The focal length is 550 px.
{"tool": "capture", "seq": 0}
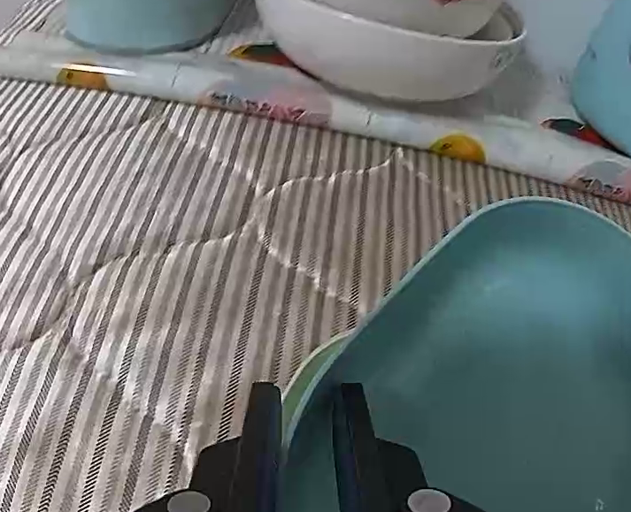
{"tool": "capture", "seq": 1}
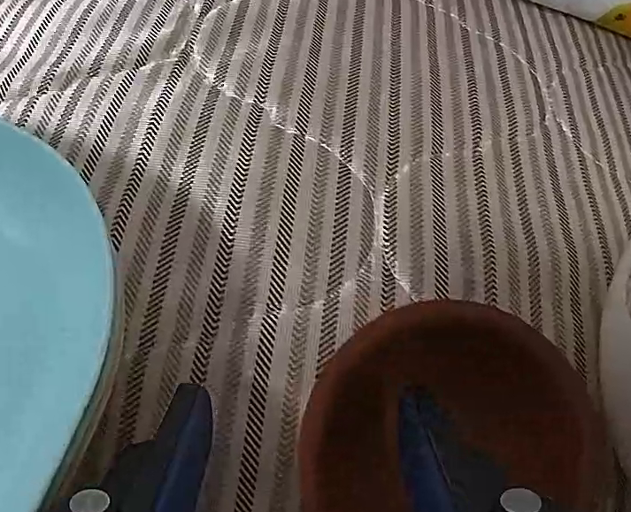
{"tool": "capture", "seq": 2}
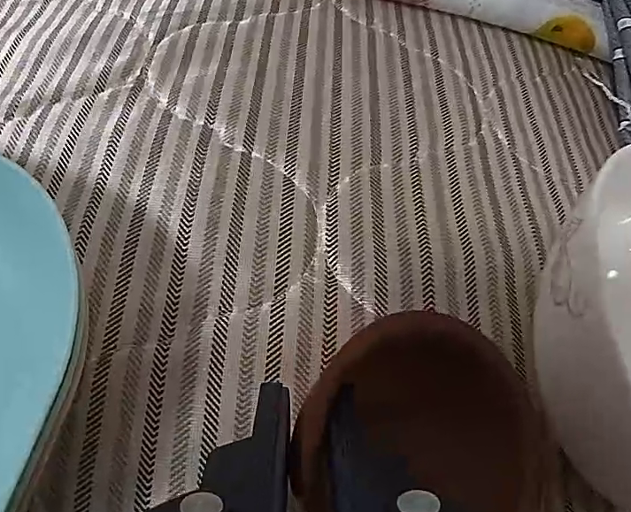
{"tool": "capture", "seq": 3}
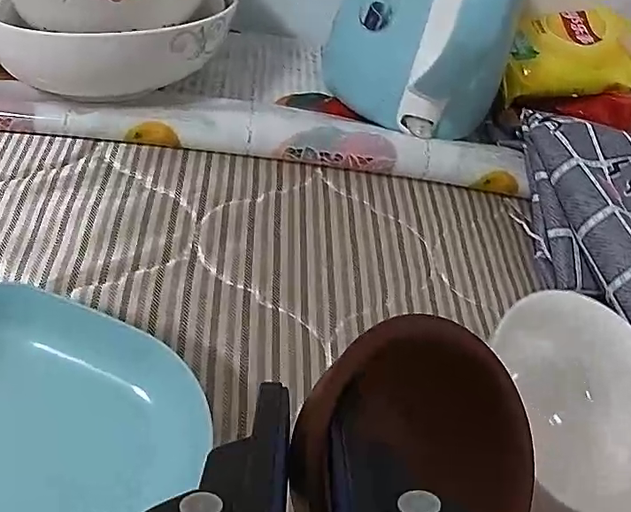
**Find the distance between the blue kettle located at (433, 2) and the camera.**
Looks like 0.333 m.

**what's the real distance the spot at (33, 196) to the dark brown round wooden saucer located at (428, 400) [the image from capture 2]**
Looks like 0.110 m.

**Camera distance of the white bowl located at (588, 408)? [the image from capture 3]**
0.265 m or so.

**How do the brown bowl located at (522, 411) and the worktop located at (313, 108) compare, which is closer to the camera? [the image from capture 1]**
The nearer one is the brown bowl.

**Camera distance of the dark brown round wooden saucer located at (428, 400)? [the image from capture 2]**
About 0.132 m.

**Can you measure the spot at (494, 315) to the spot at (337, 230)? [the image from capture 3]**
Best guess: 0.111 m.

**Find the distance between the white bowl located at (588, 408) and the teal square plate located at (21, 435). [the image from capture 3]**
I'd say 0.284 m.

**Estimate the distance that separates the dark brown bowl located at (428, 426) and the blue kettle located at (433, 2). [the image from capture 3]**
Estimated: 0.300 m.

